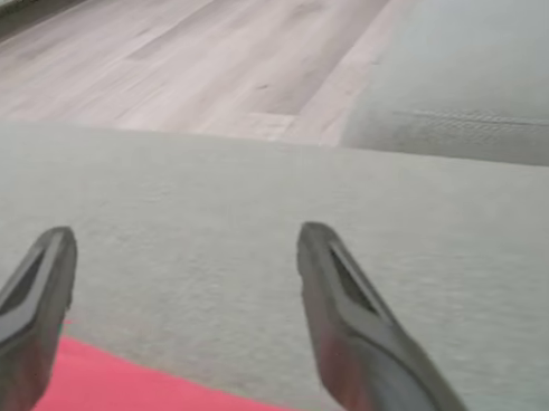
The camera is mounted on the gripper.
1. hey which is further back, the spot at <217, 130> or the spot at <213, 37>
The spot at <213, 37>
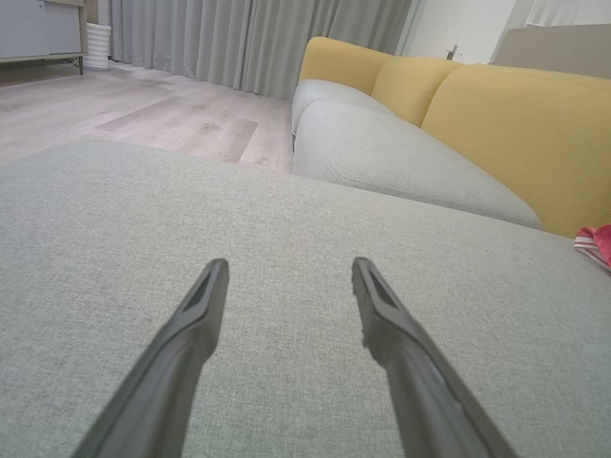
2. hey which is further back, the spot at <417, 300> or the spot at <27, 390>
The spot at <417, 300>
